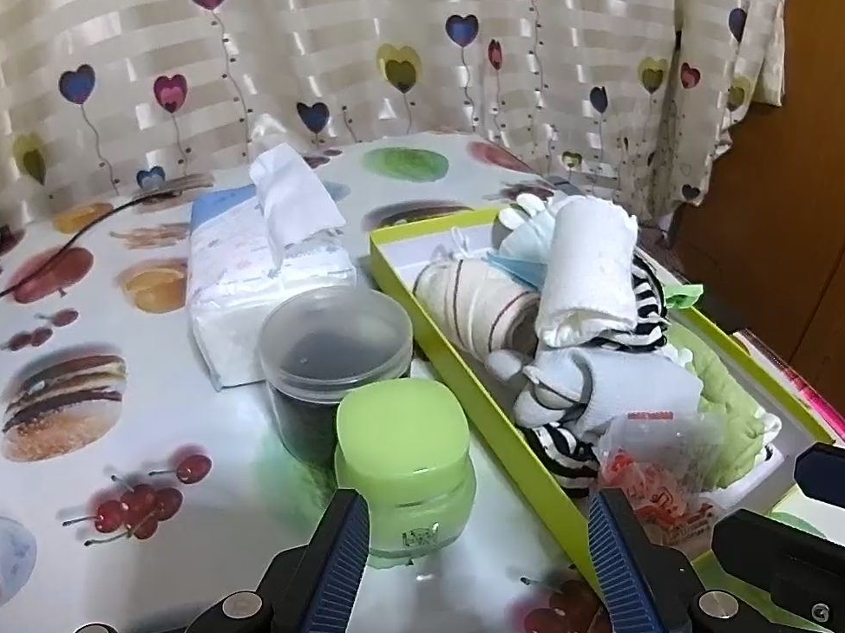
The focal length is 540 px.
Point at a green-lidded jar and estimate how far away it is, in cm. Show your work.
Position in the image: (404, 468)
Opposite edges: (336, 480), (472, 463)
Size in pixels = √((472 − 336)² + (480 − 463)²) = 137 px
Real size ≈ 4.9 cm
Distance from the camera = focal length × real size ÷ size in pixels = 540 × 4.9 ÷ 137 = 19.3 cm
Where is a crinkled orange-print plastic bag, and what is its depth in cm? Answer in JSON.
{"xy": [658, 477], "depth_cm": 21.6}
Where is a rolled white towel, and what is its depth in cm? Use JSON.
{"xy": [585, 277], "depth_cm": 22.6}
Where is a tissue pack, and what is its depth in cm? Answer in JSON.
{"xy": [261, 260], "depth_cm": 24.9}
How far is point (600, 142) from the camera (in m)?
0.87
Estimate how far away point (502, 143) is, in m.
0.81
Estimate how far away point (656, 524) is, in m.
0.20
